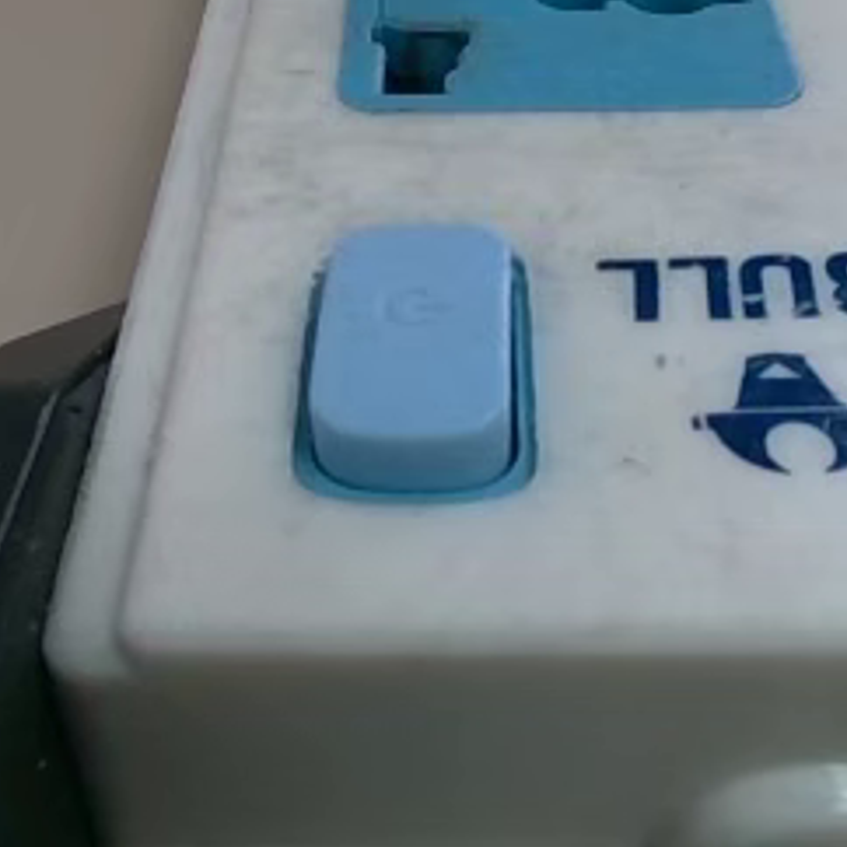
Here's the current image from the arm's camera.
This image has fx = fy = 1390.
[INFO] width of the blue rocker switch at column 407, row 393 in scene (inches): 0.4
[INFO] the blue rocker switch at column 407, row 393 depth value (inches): 2.8
